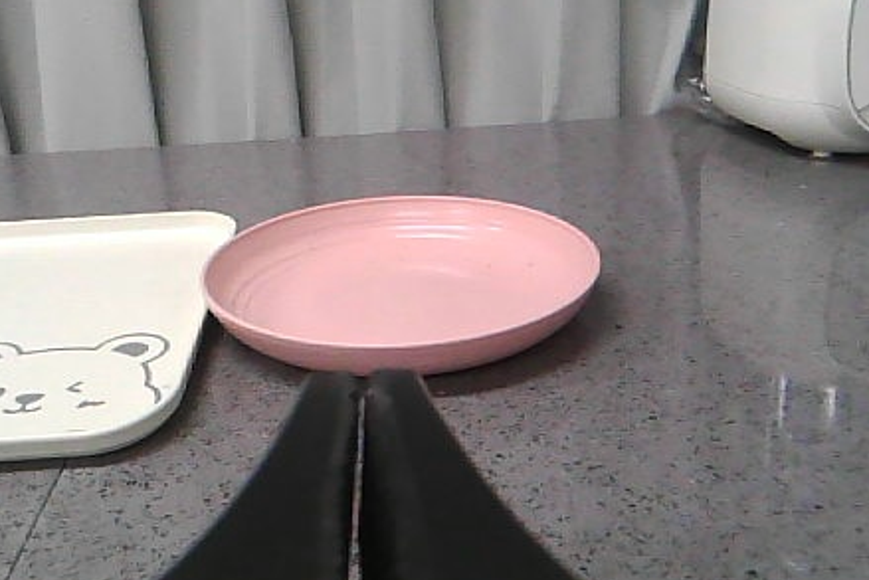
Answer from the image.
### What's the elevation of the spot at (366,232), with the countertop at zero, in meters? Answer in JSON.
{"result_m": 0.016}

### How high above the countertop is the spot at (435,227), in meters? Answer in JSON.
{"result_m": 0.017}

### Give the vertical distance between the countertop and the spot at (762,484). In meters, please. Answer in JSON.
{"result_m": 0.000}

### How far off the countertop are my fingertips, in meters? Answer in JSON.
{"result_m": 0.139}

